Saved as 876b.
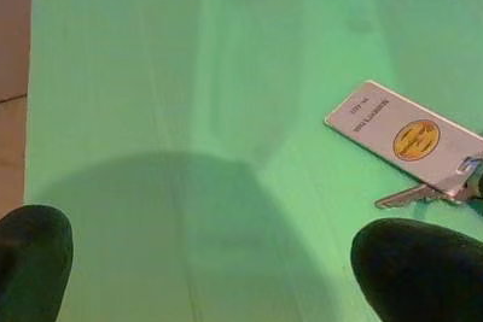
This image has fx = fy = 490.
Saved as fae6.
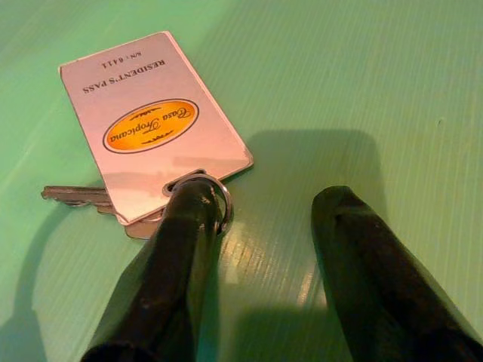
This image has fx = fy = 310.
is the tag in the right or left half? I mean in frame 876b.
Right.
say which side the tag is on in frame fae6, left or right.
Left.
